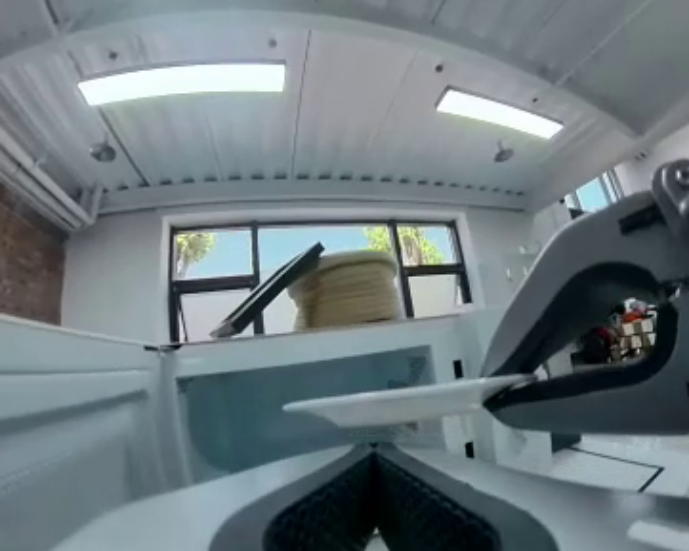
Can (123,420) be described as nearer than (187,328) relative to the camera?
Yes

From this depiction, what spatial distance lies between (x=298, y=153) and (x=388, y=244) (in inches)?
60.02

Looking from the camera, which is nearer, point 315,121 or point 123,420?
point 123,420

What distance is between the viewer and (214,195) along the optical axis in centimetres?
288.8

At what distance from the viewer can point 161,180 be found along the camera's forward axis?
271.9 centimetres

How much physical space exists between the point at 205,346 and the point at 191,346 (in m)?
0.014

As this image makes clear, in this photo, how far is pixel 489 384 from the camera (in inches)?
4.35

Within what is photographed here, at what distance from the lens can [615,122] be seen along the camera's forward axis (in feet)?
6.351

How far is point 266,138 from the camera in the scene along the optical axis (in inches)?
98.09

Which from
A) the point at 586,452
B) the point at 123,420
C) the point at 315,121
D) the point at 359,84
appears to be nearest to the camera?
the point at 123,420

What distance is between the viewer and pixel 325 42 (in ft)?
5.479

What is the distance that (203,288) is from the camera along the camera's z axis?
2.934m

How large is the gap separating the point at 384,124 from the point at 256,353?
2.673m

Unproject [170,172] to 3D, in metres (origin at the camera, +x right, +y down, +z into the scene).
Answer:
(-1.722, -1.040, 2.645)

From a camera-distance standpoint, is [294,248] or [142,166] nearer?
[142,166]

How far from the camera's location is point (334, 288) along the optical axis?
1.142 ft

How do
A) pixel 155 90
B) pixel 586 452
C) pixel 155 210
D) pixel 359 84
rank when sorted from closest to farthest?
pixel 586 452
pixel 155 90
pixel 359 84
pixel 155 210

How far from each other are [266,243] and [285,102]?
60.08 inches

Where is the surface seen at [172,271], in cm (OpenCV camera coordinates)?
(-182.4, -6.9, 289.1)

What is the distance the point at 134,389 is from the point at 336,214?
130.34 inches

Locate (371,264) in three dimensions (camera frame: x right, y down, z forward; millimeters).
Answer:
(33, -15, 356)

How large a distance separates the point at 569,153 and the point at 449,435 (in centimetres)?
405.9

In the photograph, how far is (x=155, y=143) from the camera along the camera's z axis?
7.348 ft
